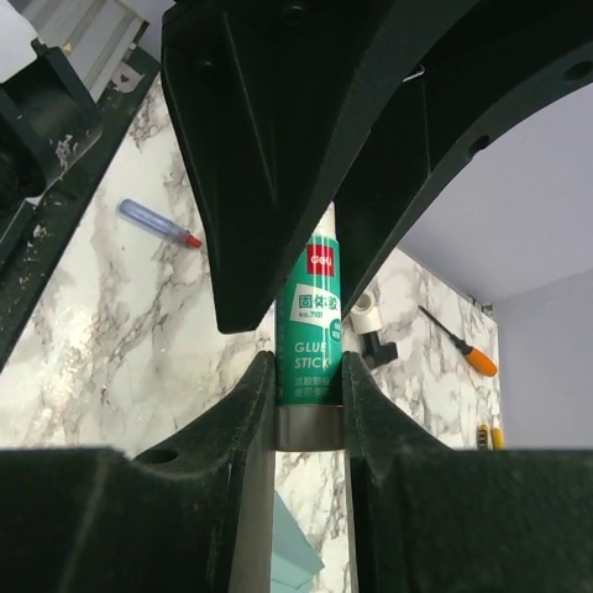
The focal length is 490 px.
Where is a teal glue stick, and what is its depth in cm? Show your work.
Position in the image: (308, 302)
Edge pixels: (277, 326), (341, 326)
Size in the image = 341 − 277 = 64 px
True size ≈ 1.8 cm
Distance from the camera = focal length × true size ÷ size in the image = 490 × 1.8 ÷ 64 = 13.8 cm
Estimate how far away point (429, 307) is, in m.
0.78
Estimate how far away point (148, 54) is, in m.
0.56
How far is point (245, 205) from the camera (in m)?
0.12
